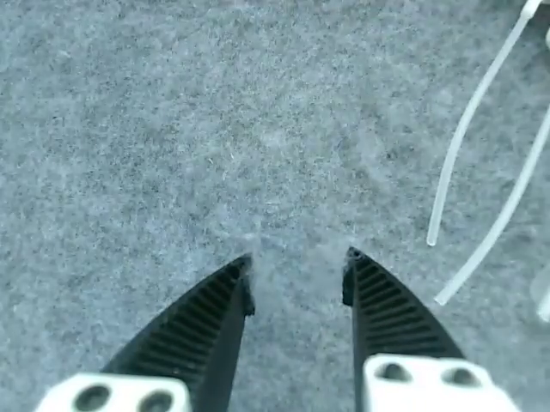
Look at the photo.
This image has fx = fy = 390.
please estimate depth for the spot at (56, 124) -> It's 183 mm away.
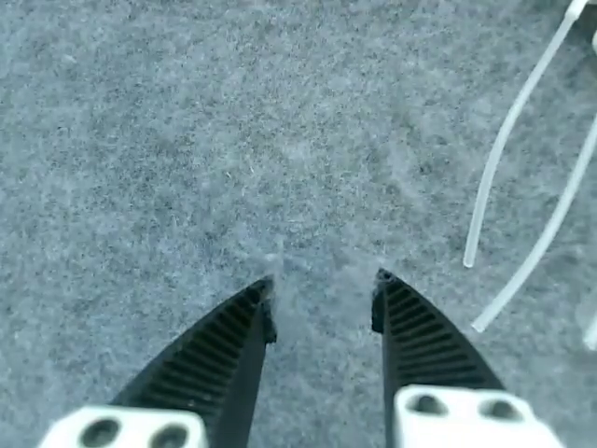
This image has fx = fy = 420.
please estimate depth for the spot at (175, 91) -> It's 175 mm away.
